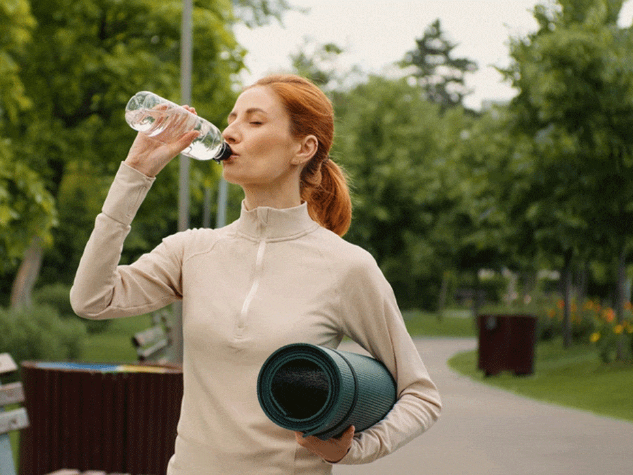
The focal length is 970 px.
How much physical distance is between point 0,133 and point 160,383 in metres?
12.0

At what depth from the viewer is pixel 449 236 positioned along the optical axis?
36332mm

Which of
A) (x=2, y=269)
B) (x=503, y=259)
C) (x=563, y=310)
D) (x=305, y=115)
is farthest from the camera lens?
(x=503, y=259)

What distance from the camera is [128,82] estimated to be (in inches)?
615

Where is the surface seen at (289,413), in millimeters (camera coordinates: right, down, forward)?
(-60, 386, 2133)

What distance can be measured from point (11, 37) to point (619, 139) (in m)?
9.95

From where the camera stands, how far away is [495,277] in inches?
1954

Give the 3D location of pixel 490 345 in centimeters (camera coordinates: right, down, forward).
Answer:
(295, 184, 1648)

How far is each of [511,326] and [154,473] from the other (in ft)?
37.7

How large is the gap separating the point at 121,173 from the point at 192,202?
3224 cm

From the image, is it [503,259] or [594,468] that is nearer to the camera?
[594,468]

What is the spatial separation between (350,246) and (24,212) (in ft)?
36.6

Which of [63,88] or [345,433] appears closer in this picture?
[345,433]

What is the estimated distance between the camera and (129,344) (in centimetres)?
2462

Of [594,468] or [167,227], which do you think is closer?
[594,468]

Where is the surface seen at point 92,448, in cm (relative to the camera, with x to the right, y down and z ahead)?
(-137, 129, 593)

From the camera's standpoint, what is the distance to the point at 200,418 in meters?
2.34

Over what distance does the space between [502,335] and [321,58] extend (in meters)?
35.0

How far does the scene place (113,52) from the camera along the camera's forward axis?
1600 centimetres

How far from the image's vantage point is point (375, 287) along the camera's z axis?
2.43 meters

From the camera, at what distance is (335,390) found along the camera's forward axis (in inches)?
80.1

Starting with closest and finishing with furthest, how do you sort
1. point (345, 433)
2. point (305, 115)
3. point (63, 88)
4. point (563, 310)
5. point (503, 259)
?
point (345, 433), point (305, 115), point (63, 88), point (563, 310), point (503, 259)

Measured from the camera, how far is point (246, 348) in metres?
2.31
